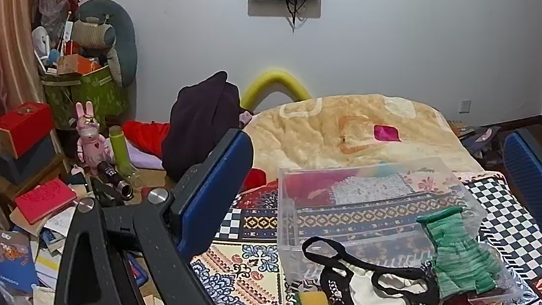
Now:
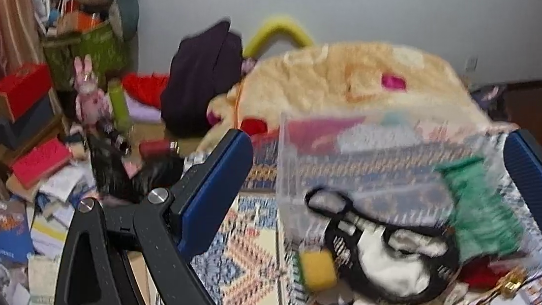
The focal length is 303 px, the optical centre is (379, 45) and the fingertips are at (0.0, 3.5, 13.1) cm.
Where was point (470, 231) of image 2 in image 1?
[448, 273]
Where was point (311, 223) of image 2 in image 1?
[309, 268]
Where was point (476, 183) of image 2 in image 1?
[454, 231]
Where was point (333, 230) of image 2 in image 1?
[327, 274]
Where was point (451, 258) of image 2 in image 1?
[431, 296]
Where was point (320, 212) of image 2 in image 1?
[316, 258]
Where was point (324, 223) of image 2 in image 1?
[320, 268]
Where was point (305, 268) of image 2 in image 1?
out of view
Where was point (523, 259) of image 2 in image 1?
[501, 295]
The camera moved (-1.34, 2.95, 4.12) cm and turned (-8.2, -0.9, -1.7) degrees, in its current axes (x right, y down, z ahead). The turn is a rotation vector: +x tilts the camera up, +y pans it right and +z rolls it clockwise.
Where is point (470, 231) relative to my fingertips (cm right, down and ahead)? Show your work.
Match in image 1: (448, 273)
Lens distortion: large, but it mostly cancels out here
Without the rotation = (448, 273) rotated by (8.2, 0.9, 1.7) degrees = (441, 214)
Shift in x = 441 - 470 = -29 px
Pixels from centre = 441 - 379 = 62 px
Depth = (focal length · move right - pixels from centre · move ahead) / shift = (303 · (-1.34) - 62 · 4.12) / (-29) = (-406.02 - 255.44) / (-29) = -661.46 / (-29) = 22.8 cm
Right of the camera ≈ 8.3 cm
Down from the camera ≈ 16.9 cm
From the fingertips = (right, down, depth) - fingertips = (8.3, 16.9, 22.8) - (0.0, 3.5, 13.1) = (8.3, 13.4, 9.7) cm
Between the fingers? no
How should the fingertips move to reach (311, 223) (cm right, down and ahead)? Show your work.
Match in image 1: (309, 268)
Lens distortion: too large to triangulate
Depth ≈ 26.4 cm
Right of the camera ≈ -6.9 cm
Down from the camera ≈ 18.0 cm
From the fingertips = (right, down, depth) - fingertips = (-6.9, 18.0, 26.4) - (0.0, 3.5, 13.1) = (-6.9, 14.5, 13.3) cm
Between the fingers? no
